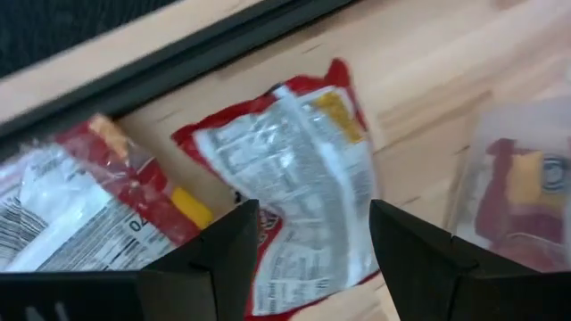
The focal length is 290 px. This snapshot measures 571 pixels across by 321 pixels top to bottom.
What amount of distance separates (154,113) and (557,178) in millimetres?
257

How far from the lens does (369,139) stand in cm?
20.0

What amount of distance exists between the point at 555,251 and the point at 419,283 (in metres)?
0.173

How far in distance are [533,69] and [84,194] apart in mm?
315

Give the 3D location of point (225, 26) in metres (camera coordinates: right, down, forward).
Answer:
(-0.037, -0.080, 0.167)

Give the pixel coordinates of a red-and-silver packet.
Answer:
[294,179]

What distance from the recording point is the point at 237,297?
2.95 inches

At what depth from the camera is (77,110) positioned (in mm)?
157

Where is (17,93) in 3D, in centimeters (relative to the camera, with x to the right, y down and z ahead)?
(-14.6, -3.8, 15.4)

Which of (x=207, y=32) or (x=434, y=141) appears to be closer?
(x=207, y=32)

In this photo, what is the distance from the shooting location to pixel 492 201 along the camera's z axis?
0.200m

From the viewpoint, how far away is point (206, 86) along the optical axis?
17.7 cm

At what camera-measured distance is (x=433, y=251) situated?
66 mm

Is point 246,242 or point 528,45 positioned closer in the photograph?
point 246,242

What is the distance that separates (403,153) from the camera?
20.8 cm

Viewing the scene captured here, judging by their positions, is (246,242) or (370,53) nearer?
(246,242)

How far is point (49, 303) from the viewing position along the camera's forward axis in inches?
1.39

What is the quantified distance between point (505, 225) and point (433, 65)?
4.78 inches
